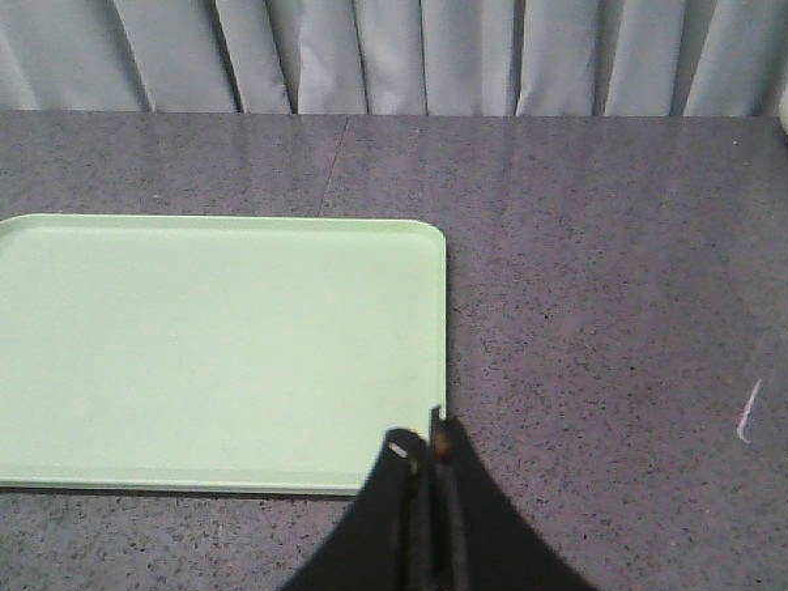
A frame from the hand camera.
Query: The gripper tips — how far from the tray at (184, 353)? (Unit: cm)
Result: 34 centimeters
